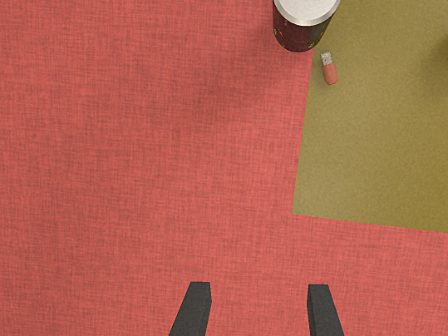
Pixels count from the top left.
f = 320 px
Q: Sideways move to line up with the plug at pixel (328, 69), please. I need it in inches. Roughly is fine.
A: That's 3 in to the right.
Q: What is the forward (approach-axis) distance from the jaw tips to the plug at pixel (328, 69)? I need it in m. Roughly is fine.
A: Looks like 0.35 m.
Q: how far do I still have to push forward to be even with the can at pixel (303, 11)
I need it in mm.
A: 257 mm forward.
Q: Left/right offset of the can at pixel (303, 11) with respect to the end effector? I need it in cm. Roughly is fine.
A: Something like 3 cm to the right.
